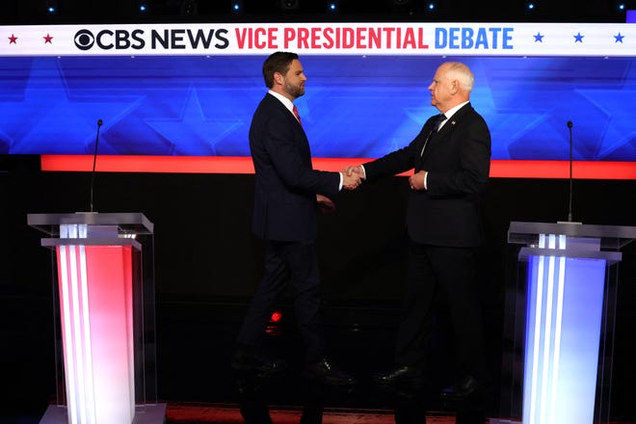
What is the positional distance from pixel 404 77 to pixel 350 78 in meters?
0.37

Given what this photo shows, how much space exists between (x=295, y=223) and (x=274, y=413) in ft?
2.83

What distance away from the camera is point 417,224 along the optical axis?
10.4 ft

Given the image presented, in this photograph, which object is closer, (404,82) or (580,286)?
(580,286)

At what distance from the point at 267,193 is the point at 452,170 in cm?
86

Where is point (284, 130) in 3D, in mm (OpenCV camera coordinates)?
(-151, -370, 3199)

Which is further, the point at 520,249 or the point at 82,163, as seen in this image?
the point at 82,163

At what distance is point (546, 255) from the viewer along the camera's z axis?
8.02ft

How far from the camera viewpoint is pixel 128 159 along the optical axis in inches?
200

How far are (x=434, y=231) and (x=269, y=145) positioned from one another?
84 cm

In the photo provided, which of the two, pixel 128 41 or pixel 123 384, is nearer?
pixel 123 384

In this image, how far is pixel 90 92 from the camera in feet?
16.4

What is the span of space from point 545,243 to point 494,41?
2.52 m

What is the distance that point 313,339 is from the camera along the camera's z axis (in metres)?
3.31

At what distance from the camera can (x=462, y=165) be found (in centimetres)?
304

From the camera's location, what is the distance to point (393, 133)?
486 centimetres

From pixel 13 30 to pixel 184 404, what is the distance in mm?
3282

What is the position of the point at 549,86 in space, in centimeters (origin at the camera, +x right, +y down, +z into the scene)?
(157, -85, 475)

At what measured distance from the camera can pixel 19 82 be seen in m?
5.06

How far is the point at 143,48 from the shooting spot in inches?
192

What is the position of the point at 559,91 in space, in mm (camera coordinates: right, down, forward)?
(1629, -816, 4750)
